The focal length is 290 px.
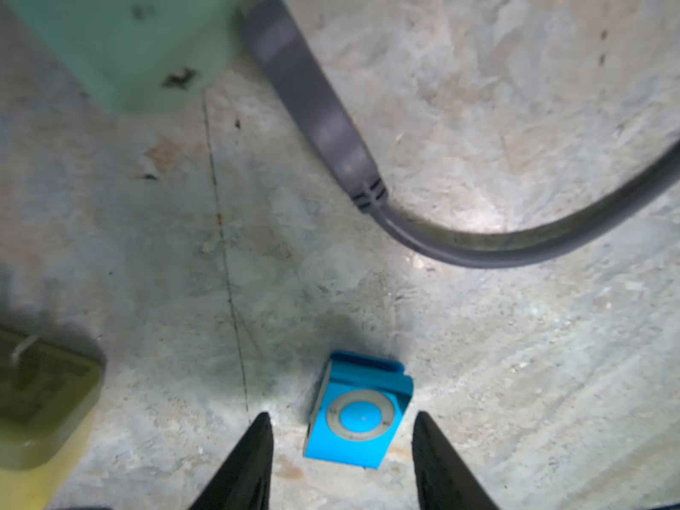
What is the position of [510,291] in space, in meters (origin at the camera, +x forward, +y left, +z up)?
(0.091, -0.055, -0.011)

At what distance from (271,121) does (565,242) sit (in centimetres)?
8.7

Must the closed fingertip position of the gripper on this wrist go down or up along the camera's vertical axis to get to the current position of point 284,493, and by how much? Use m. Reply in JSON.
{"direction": "down", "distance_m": 0.049}

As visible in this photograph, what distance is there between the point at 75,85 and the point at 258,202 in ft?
0.154

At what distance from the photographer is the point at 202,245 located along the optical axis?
0.083 metres

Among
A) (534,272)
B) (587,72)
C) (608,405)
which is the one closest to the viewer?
(587,72)

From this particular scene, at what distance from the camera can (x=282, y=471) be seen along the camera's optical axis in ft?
0.399

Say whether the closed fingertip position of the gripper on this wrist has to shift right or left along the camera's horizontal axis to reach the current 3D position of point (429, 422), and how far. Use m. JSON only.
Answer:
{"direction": "right", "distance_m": 0.026}

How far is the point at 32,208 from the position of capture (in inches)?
3.09

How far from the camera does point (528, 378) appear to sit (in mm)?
105

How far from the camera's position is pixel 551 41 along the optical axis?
66mm

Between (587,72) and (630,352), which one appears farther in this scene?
(630,352)

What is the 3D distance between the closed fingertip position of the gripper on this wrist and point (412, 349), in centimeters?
3.3

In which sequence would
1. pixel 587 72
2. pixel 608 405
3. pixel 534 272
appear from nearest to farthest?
pixel 587 72
pixel 534 272
pixel 608 405

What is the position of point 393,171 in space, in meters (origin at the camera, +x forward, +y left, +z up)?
(0.076, -0.014, 0.021)

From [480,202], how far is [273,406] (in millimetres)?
97

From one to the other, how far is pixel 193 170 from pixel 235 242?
0.068ft

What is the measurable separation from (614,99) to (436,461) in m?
0.095

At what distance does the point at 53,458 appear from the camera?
0.080 metres

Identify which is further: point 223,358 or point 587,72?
point 223,358

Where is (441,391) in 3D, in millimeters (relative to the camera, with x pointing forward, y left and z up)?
(106, -38, -48)

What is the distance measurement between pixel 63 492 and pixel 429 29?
0.696 ft

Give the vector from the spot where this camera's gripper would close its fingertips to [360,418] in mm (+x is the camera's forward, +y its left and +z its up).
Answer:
(-2, -6, 2)

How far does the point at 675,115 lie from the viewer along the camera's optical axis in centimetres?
7.2

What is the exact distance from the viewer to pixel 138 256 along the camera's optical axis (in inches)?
3.32

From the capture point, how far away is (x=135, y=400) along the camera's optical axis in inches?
4.12

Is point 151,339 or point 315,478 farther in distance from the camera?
point 315,478
